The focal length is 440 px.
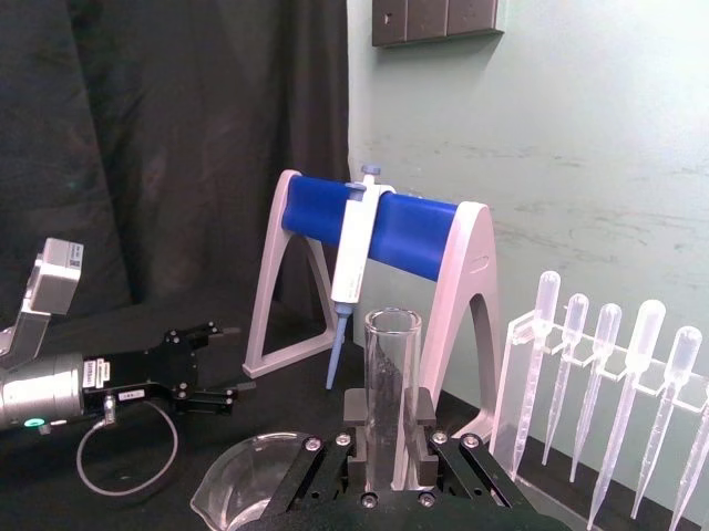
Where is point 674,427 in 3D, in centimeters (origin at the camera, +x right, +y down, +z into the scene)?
(48.1, 24.3, 65.0)

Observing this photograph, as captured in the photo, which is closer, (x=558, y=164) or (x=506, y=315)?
(x=558, y=164)

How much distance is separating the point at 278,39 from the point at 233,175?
27.4cm

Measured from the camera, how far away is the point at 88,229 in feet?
2.370

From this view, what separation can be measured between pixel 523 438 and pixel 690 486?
118 millimetres

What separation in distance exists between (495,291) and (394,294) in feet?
2.014

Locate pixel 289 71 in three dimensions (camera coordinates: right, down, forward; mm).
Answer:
(-126, -383, 852)

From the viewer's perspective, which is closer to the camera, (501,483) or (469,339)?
(501,483)

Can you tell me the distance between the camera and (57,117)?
0.650 meters

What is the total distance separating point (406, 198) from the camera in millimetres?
422

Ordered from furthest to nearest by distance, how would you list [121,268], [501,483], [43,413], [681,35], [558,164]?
[121,268], [558,164], [681,35], [43,413], [501,483]

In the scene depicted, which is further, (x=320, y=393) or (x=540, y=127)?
(x=540, y=127)

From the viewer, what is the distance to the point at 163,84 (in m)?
0.746

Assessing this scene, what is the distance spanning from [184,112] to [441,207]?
1.940ft

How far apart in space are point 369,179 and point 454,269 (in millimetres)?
126

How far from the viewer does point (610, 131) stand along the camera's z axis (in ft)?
2.043

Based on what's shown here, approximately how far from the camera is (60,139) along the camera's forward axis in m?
0.661

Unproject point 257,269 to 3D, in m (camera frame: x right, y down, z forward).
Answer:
(-0.209, 0.007, 0.948)

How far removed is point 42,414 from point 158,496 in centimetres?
13.3

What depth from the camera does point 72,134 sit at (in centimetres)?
67.0

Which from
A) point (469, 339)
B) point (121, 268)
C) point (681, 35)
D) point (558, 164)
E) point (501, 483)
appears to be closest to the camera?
point (501, 483)

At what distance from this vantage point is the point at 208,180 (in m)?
0.844

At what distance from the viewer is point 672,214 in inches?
23.36
